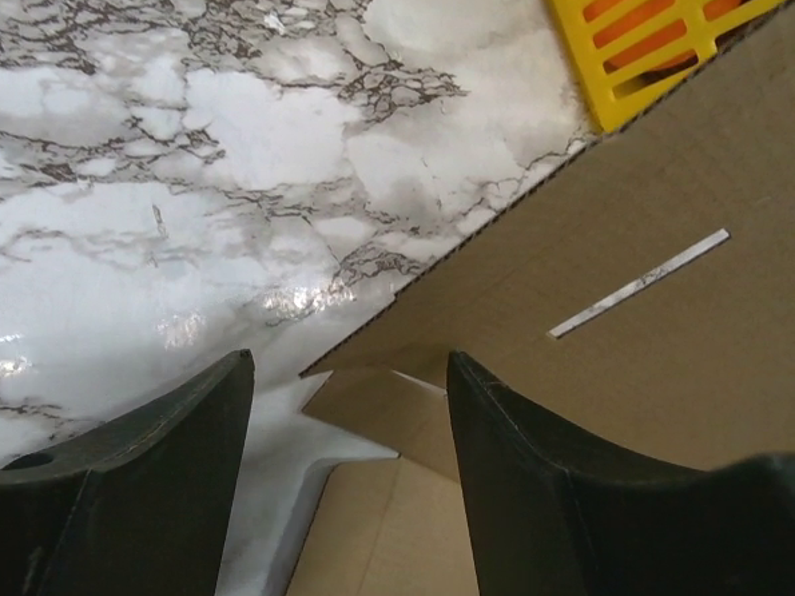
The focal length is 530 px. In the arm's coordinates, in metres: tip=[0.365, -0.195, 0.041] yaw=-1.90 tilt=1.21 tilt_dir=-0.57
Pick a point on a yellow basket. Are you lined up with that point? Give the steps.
Yellow basket: at (617, 91)
Where the gripper would land, going straight down: (348, 365)
Gap right in the image ≈ 0.154 m
Gap up in the image ≈ 0.151 m
Image right, in the arm's axes = (cos(yaw), sin(yaw)) = (cos(-1.90), sin(-1.90)) = (-0.323, -0.946)
Image up, in the arm's axes = (-sin(yaw), cos(yaw)) = (0.946, -0.323)
Move = gap right × image right + gap up × image up = 0.154 × (-0.323, -0.946) + 0.151 × (0.946, -0.323) = (0.093, -0.194) m
New position = tip + move = (0.365, -0.195) + (0.093, -0.194) = (0.458, -0.389) m
Length of the move = √(0.093² + (-0.194)²) = 0.215 m
Lined up (within 0.02 m)? 0.215 ≥ 0.02, so no
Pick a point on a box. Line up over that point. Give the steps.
Box: at (627, 295)
Where the gripper would land, going straight down: (348, 365)
Gap right in the image ≈ 0.058 m
Gap up in the image ≈ 0.017 m
Image right, in the arm's axes = (cos(yaw), sin(yaw)) = (cos(-1.90), sin(-1.90)) = (-0.323, -0.946)
Image up, in the arm's axes = (-sin(yaw), cos(yaw)) = (0.946, -0.323)
Move = gap right × image right + gap up × image up = 0.058 × (-0.323, -0.946) + 0.017 × (0.946, -0.323) = (-0.003, -0.060) m
New position = tip + move = (0.365, -0.195) + (-0.003, -0.060) = (0.362, -0.255) m
Length of the move = √((-0.003)² + (-0.060)²) = 0.060 m
Lined up before the move (within 0.02 m)? 0.060 ≥ 0.02, so no
